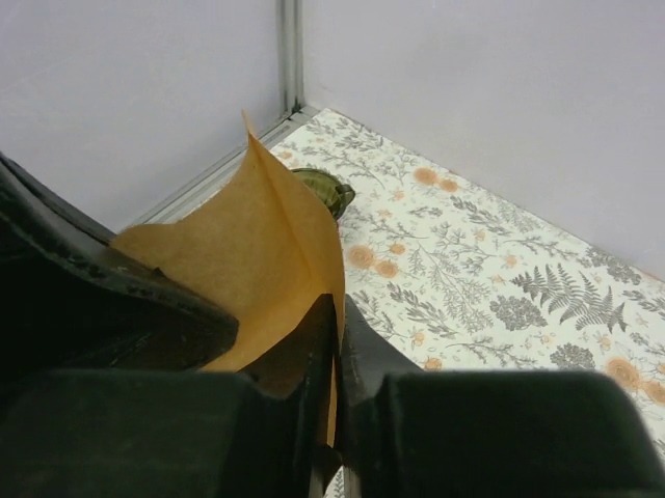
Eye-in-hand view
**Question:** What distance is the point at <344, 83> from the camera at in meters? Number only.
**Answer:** 0.703

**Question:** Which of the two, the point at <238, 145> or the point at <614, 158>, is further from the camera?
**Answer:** point at <238, 145>

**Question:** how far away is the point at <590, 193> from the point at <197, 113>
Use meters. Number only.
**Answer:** 0.587

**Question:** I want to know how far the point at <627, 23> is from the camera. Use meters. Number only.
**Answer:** 0.421

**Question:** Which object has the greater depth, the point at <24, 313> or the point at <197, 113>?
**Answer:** point at <197, 113>

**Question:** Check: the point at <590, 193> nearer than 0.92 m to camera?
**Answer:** yes

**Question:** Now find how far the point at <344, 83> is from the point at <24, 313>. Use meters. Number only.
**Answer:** 0.706

